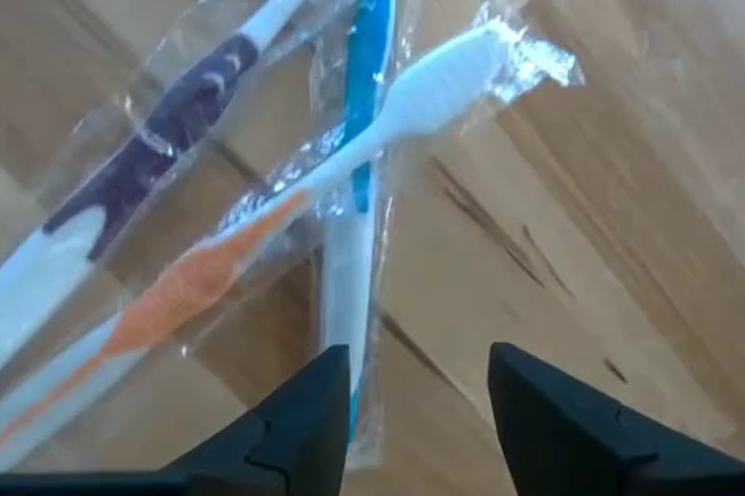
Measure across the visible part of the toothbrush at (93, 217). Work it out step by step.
Physical size ≈ 1.2 cm
Endpoints: (71, 197), (115, 237)
Size in the image = √((115 − 71)² + (237 − 197)²) = 59 px
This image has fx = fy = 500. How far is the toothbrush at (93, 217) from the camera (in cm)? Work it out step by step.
Distance = focal length × physical size / size in the image = 500 × 1.2 / 59 = 10.2 cm
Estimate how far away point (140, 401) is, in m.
0.121
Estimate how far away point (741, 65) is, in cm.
13.3
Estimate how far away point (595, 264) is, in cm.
13.3
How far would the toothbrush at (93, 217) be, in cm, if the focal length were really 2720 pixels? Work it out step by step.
Distance = focal length × physical size / size in the image = 2720 × 1.2 / 59 = 55.3 cm
